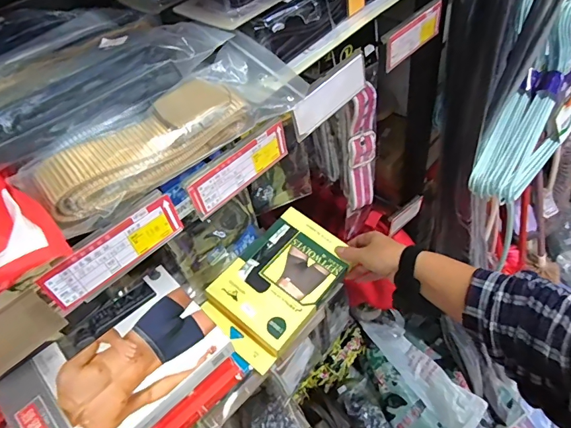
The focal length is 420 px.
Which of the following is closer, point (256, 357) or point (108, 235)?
point (108, 235)

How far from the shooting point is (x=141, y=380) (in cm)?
45.6

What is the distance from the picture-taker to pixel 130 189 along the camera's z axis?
0.307m

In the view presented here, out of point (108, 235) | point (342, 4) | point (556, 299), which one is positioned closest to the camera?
point (108, 235)

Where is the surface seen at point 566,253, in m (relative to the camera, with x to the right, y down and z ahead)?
(0.902, 0.126, 1.280)

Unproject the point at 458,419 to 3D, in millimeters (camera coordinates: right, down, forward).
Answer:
(382, 450, 919)

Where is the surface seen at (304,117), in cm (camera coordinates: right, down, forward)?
(1.8, -8.6, 37.3)

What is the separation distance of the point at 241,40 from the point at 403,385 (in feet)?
2.854

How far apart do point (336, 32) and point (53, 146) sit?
0.282 metres

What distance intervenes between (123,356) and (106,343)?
0.086ft

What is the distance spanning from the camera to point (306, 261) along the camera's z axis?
0.607 m

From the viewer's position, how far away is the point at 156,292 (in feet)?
1.700

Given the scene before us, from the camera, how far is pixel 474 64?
0.532 metres

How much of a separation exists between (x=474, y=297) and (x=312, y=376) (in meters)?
0.657

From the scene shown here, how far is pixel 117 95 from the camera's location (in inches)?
13.13

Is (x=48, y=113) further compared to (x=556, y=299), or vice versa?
(x=556, y=299)

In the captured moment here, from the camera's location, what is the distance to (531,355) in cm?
38.0

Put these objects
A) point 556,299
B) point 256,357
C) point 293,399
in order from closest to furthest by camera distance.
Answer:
point 556,299, point 256,357, point 293,399

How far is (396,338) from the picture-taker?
1.038 metres

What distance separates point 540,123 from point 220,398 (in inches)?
23.57

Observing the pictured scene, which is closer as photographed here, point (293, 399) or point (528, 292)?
point (528, 292)

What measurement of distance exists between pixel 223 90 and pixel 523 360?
368mm

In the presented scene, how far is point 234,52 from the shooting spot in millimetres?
370
